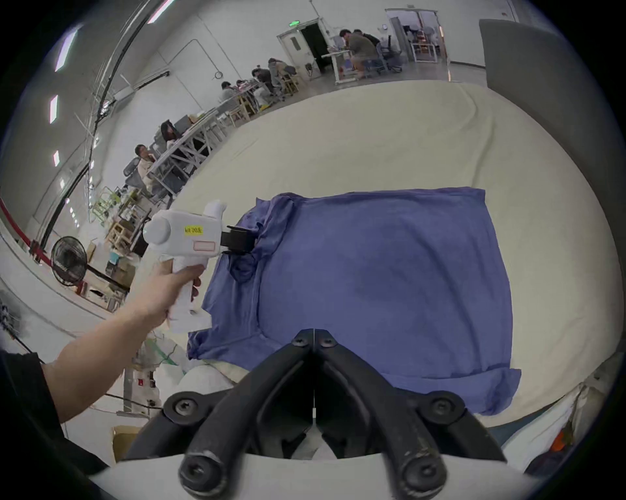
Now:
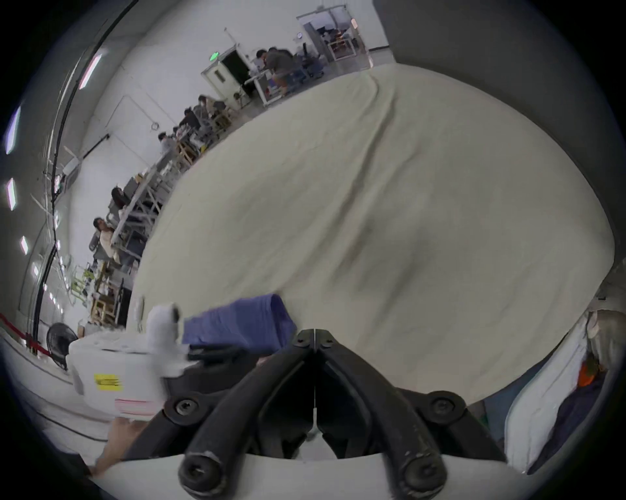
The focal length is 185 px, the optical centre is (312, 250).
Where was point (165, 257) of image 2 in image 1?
[211, 198]
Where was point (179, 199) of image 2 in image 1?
[237, 145]
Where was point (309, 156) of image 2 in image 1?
[412, 146]
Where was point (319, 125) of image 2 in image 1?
[419, 120]
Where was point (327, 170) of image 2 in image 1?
[433, 167]
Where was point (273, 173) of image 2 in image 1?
[369, 148]
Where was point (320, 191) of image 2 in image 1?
[426, 185]
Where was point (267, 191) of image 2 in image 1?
[362, 164]
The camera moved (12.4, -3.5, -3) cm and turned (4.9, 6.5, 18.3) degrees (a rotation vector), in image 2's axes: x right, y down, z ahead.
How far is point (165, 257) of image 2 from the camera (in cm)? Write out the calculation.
In image 1: (211, 198)
Lens distortion: too large to triangulate
Estimated depth ~ 62.3 cm
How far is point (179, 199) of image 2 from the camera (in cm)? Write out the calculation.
In image 1: (237, 145)
Lens distortion: too large to triangulate
Estimated depth ~ 90.7 cm
